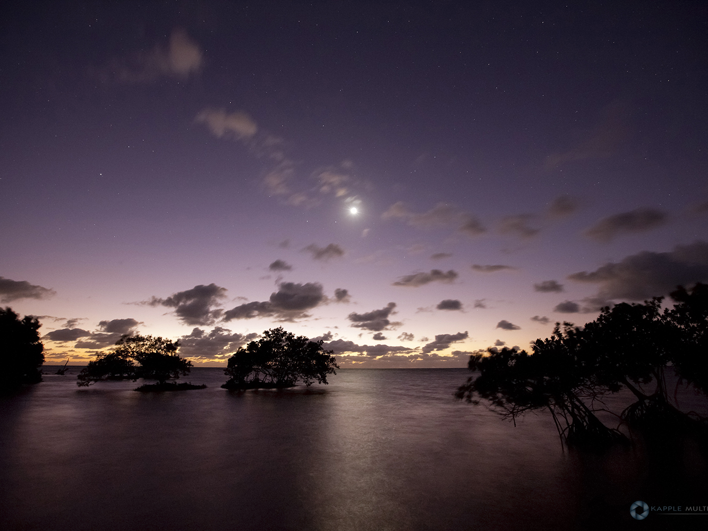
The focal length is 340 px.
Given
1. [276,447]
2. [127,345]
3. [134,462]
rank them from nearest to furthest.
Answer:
1. [134,462]
2. [276,447]
3. [127,345]

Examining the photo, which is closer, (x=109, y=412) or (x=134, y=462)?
(x=134, y=462)

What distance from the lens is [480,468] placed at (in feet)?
61.1

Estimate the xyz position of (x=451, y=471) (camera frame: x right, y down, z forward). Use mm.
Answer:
(5186, 11141, 18031)

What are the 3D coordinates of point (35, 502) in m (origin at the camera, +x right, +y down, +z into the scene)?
(-12.14, 9.08, 12.69)

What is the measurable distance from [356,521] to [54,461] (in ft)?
56.6

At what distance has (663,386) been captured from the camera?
26.6m

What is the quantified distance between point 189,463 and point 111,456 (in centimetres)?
501

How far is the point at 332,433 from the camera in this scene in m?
27.7

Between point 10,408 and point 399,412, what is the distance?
43870 mm

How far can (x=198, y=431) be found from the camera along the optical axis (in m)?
26.7

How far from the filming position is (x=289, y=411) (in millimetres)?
38902

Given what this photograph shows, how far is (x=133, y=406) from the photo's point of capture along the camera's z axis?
4086cm

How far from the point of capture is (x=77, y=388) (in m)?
67.8

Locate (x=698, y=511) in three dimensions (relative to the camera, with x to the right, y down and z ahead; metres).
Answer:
(12.95, 9.33, 12.73)

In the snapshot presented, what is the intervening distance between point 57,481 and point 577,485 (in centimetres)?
2357

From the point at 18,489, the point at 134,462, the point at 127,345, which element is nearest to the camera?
the point at 18,489

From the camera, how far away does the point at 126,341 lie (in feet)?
195

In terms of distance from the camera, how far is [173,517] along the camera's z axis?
1177cm

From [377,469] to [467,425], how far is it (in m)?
17.6

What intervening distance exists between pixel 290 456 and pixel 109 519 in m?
10.3

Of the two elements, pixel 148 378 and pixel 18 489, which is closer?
pixel 18 489
